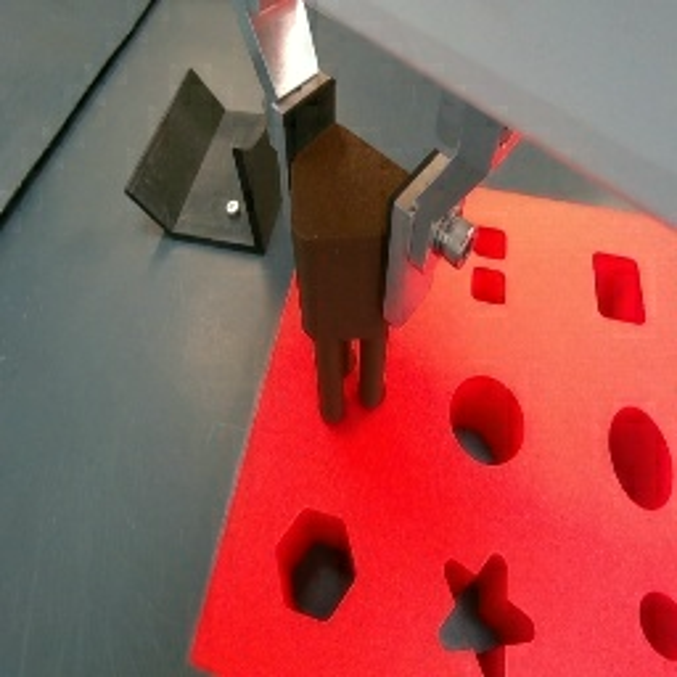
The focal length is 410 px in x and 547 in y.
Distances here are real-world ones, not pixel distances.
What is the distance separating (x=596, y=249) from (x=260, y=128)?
223mm

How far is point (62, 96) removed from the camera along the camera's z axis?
1.300 ft

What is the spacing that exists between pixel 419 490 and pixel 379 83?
12.54 inches

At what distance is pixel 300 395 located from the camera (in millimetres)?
212

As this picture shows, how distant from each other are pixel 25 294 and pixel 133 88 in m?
0.202

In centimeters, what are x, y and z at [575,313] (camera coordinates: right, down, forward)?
(13.2, -1.0, 22.2)

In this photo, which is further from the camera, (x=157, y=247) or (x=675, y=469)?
(x=157, y=247)

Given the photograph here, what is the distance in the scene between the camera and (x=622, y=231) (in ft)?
0.797

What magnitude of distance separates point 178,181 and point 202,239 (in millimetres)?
47

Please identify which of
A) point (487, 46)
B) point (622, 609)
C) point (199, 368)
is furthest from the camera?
point (199, 368)

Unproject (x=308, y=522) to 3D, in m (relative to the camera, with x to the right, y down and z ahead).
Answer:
(-0.011, 0.066, 0.197)

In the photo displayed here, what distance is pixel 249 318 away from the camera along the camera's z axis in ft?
0.969

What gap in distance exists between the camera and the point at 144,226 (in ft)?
1.119

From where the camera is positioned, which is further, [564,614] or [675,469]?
[675,469]

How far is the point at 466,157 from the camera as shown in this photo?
4.02 inches

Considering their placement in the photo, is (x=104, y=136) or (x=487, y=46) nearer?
(x=487, y=46)

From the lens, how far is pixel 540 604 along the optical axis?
0.166 m

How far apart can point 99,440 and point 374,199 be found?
0.745ft

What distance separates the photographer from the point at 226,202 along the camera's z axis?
337 mm

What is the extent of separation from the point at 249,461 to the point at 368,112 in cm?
28.3

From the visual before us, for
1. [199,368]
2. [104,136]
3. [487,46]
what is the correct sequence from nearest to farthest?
[487,46] → [199,368] → [104,136]

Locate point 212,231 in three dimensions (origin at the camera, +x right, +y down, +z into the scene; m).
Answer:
(-0.093, -0.063, 0.325)

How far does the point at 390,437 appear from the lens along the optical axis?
0.199 m
